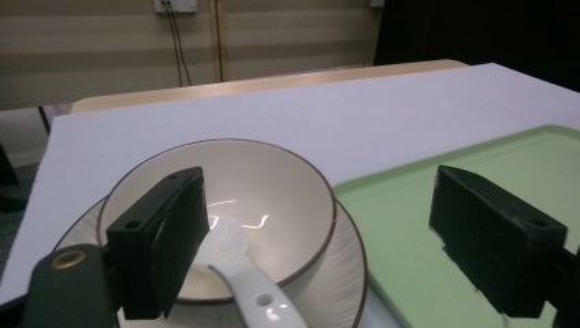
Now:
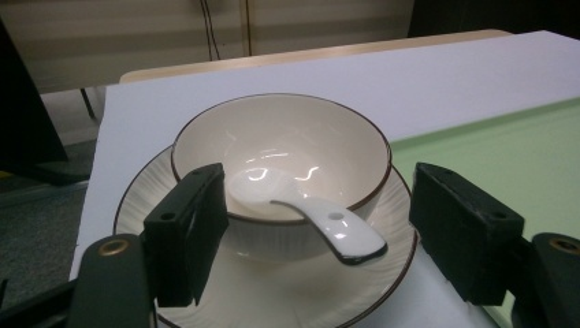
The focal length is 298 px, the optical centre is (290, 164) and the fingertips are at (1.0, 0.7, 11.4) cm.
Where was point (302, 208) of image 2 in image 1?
[232, 285]
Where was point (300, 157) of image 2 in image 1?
[251, 204]
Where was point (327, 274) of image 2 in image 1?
out of view
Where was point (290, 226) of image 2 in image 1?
[219, 305]
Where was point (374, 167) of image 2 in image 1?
[320, 220]
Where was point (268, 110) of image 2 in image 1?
[219, 155]
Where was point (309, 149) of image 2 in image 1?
[261, 196]
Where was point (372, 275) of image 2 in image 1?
out of view
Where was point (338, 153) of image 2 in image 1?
[288, 201]
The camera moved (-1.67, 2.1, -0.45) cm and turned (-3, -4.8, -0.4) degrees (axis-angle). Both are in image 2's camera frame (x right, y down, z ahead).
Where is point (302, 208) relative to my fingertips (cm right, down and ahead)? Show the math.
Same point in image 1: (232, 285)
Lens distortion: small
Corrected for the turn = (232, 285) rotated by (3, 4.8, 0.4) degrees = (258, 265)
Disparity in y = 265 − 208 = 57 px
Pixels from centre = 265 − 164 = 101 px
Depth = (focal length × move down − pixels from centre × move ahead) ÷ disparity = (298 × 2.1 − 101 × (-0.45)) ÷ 57 = (625.8 − (-45.45)) ÷ 57 = 671.25 ÷ 57 = 11.8 cm
Right of the camera = (x − centre x) × depth ÷ focal length = (302 − 290) × 11.8 ÷ 298 = 0.5 cm
Down from the camera = (y − centre y) × depth ÷ focal length = (208 − 164) × 11.8 ÷ 298 = 1.7 cm
Offset = (right, down, depth) − fingertips = (0.5, 1.7, 11.8) − (1.0, 0.7, 11.4) = (-0.5, 1.0, 0.4) cm
Between the fingers? maybe
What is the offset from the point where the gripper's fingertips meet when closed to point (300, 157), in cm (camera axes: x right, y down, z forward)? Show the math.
Same point in image 1: (251, 204)
Lens distortion: small
Corrected for the turn = (251, 204) rotated by (3, 4.8, 0.4) degrees = (276, 188)
Disparity in y = 188 − 157 = 31 px
Pixels from centre = 188 − 164 = 24 px
Depth = (focal length × move down − pixels from centre × move ahead) ÷ disparity = (298 × 2.1 − 24 × (-0.45)) ÷ 31 = (625.8 − (-10.8)) ÷ 31 = 636.6 ÷ 31 = 20.5 cm
Right of the camera = (x − centre x) × depth ÷ focal length = (300 − 290) × 20.5 ÷ 298 = 0.7 cm
Down from the camera = (y − centre y) × depth ÷ focal length = (157 − 164) × 20.5 ÷ 298 = -0.5 cm
Offset = (right, down, depth) − fingertips = (0.7, -0.5, 20.5) − (1.0, 0.7, 11.4) = (-0.3, -1.2, 9.1) cm
Between the fingers? no
